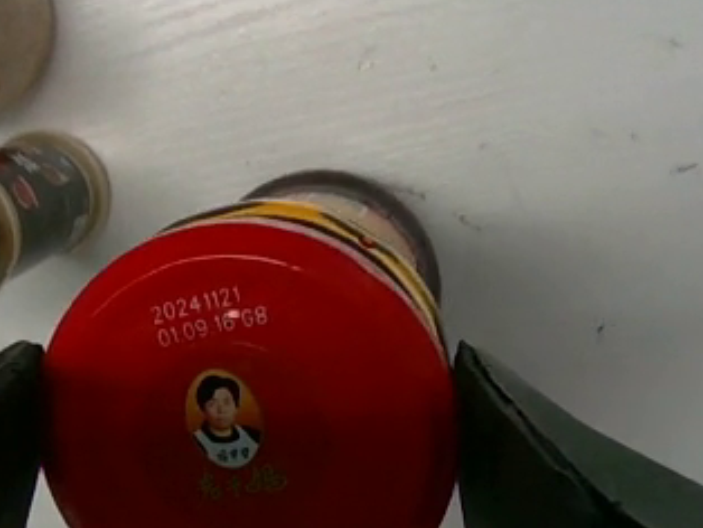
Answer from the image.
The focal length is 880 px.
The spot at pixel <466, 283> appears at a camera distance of 28 cm.
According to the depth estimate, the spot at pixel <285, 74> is 27 cm from the camera.
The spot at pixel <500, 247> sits 28 cm from the camera.
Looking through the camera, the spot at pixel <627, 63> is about 26 cm away.
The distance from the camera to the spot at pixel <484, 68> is 26 cm.
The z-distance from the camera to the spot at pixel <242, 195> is 28 cm.
